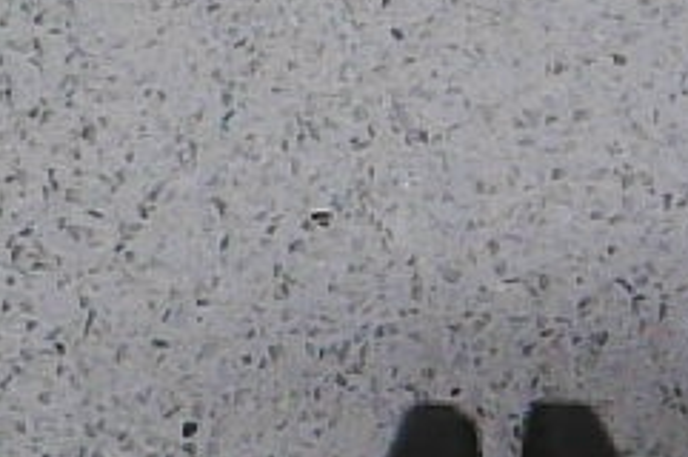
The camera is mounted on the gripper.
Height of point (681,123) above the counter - 0.0 in
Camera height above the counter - 9.4 in
